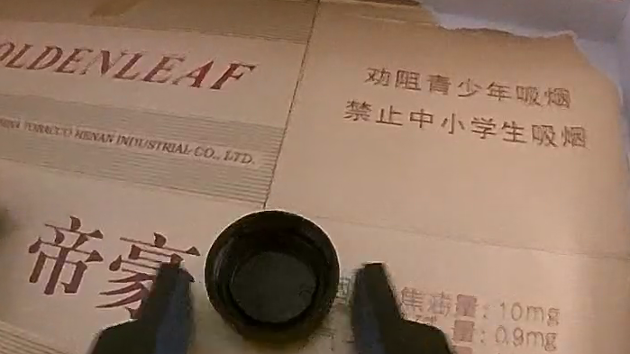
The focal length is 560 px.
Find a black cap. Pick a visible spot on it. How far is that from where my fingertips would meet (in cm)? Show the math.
Where the fingertips would meet: pixel (280, 288), depth ≈ 12.9 cm
Black cap: pixel (273, 268), depth ≈ 12.4 cm
Ahead = object depth - fingertip depth = 12.4 - 12.9 = -0.5 cm
Right of the fingertips ≈ -0.2 cm
Down from the fingertips ≈ -0.6 cm
Distance = √(ahead² + right² + down²) = √((-0.5)² + (-0.2)² + (-0.6)²) = 0.8 cm
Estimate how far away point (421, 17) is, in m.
0.181
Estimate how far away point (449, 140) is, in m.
0.152
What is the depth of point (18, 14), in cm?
19.8
